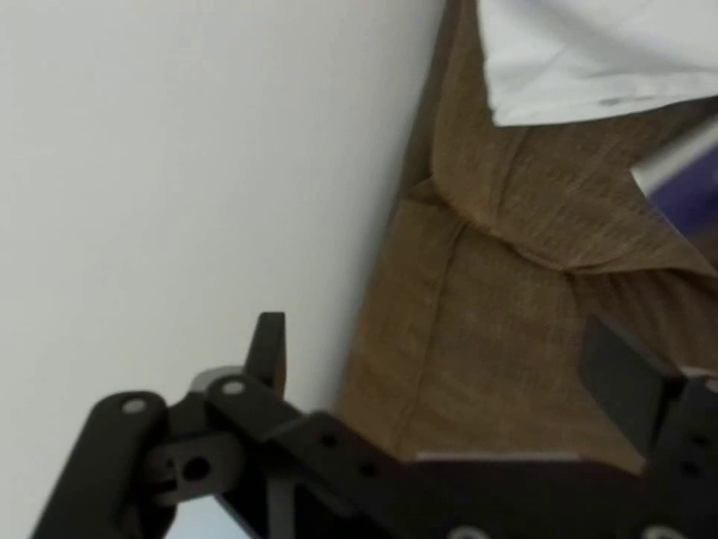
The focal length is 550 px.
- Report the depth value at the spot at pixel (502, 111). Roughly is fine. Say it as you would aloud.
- three hundred forty-six millimetres
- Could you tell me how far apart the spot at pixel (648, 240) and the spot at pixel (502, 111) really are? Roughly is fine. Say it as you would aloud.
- one hundred thirty-eight millimetres
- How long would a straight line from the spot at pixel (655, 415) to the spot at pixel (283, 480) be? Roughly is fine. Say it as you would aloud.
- eighty-seven millimetres
